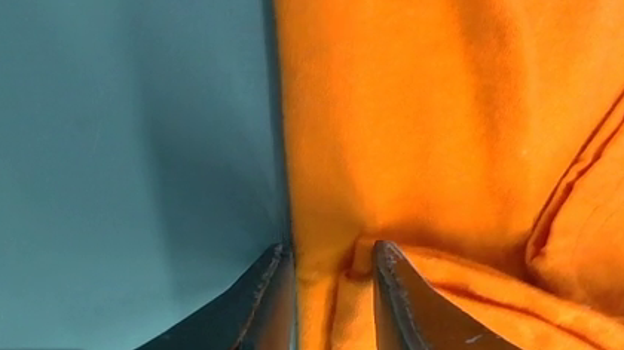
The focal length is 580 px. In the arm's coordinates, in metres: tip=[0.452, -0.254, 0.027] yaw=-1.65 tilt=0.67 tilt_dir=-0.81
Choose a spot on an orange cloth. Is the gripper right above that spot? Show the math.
Orange cloth: pixel (535, 18)
Where the gripper would land: (330, 256)
Error right in the image ≈ 0.052 m
Error up in the image ≈ 0.057 m
Image right, in the arm's axes = (cos(yaw), sin(yaw)) = (cos(-1.65), sin(-1.65)) = (-0.079, -0.997)
Image up, in the arm's axes = (-sin(yaw), cos(yaw)) = (0.997, -0.079)
Move = error right * image right + error up * image up = 0.052 * (-0.079, -0.997) + 0.057 * (0.997, -0.079) = (0.053, -0.056) m
New position = tip + move = (0.452, -0.254) + (0.053, -0.056) = (0.505, -0.310) m
Distance to move = sqrt(0.053^2 + (-0.056)^2) = 0.077 m
Lined up (within 0.02 m)? 0.077 >= 0.02, so no
